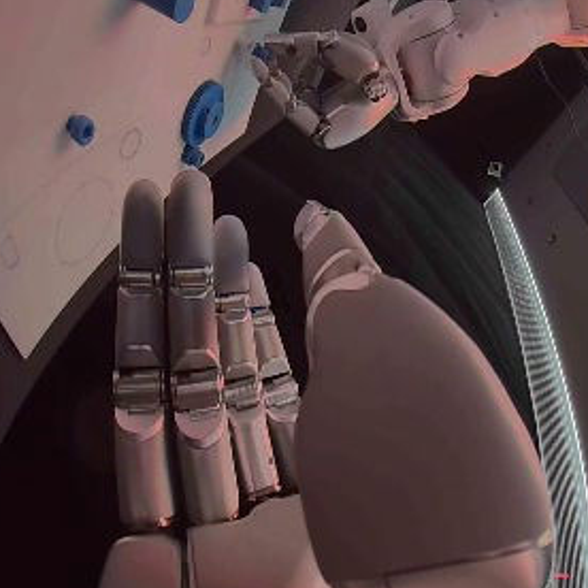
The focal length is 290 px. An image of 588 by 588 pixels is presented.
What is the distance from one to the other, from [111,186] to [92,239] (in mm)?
41

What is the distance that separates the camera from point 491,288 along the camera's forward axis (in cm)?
184.1

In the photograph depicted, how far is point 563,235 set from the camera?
171.0 centimetres

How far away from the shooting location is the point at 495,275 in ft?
6.739

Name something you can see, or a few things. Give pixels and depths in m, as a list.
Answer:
- knob (205, 113): 0.277 m

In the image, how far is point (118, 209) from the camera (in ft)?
0.796

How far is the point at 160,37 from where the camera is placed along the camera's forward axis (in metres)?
0.174

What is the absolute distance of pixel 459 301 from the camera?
1.432 meters

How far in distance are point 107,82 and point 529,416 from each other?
2171 millimetres

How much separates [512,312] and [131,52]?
2670mm

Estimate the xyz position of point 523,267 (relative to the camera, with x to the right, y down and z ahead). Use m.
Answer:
(2.032, -0.234, 2.040)

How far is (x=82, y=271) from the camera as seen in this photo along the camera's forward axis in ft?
0.742

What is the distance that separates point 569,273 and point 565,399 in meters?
0.837

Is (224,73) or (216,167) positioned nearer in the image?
(224,73)

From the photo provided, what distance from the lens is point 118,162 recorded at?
21.0cm

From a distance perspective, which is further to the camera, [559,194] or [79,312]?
[559,194]

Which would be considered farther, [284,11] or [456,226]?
[456,226]

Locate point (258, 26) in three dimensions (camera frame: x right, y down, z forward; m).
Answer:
(-0.049, -0.253, 0.289)
